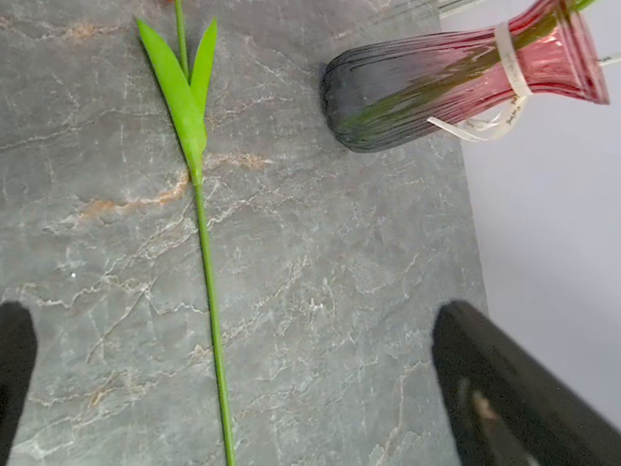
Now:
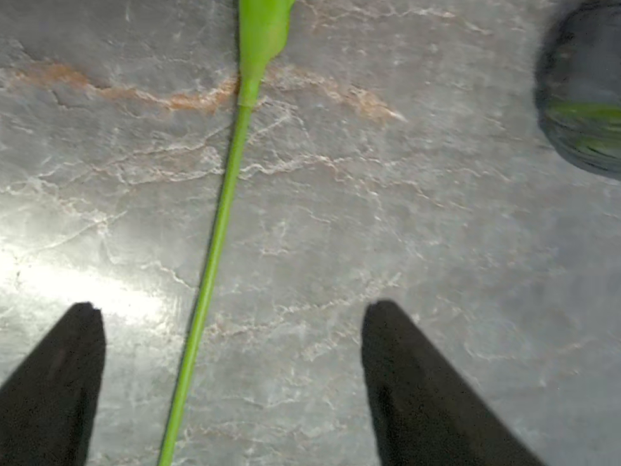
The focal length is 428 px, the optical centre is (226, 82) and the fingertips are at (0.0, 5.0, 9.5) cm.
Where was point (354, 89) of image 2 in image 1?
[243, 155]
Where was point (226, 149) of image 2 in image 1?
[195, 215]
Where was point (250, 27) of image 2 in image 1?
[187, 140]
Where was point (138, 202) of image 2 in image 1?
[161, 268]
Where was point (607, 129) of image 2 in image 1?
[365, 126]
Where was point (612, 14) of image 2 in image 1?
[342, 69]
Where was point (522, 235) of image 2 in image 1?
[355, 205]
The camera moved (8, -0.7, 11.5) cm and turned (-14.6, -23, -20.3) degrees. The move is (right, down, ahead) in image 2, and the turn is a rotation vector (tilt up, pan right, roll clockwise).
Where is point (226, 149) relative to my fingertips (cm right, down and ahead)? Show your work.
Match in image 1: (195, 215)
Lens distortion: small
Without the rotation = (195, 215) rotated by (14.6, 23, 20.3) degrees = (341, 117)
Disparity in x = 341 - 226 = 115 px
Pixels from centre = 341 - 226 = 115 px
Depth = (focal length * move right - pixels from centre * move ahead) / disparity = (428 * 8 - 115 * 11.5) / 115 = (3424 - 1322.5) / 115 = 2101.5 / 115 = 18.3 cm
Right of the camera: about 0.0 cm
Down from the camera: about 2.7 cm
Offset = (right, down, depth) - fingertips = (0.0, 2.7, 18.3) - (0.0, 5.0, 9.5) = (0.0, -2.3, 8.8) cm
Would closing now pinch that exact spot? no
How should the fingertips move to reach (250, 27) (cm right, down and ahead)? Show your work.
Match in image 1: (187, 140)
Lens distortion: small
Without the rotation = (187, 140) rotated by (14.6, 23, 20.3) degrees = (362, 45)
Disparity in x = 362 - 250 = 112 px
Pixels from centre = 362 - 226 = 136 px
Depth = (focal length * move right - pixels from centre * move ahead) / disparity = (428 * 8 - 136 * 11.5) / 112 = (3424 - 1564) / 112 = 1860 / 112 = 16.6 cm
Right of the camera: about 1.0 cm
Down from the camera: about -2.0 cm
Offset = (right, down, depth) - fingertips = (1.0, -2.0, 16.6) - (0.0, 5.0, 9.5) = (1.0, -7.0, 7.1) cm
Would closing now pinch that exact spot? no
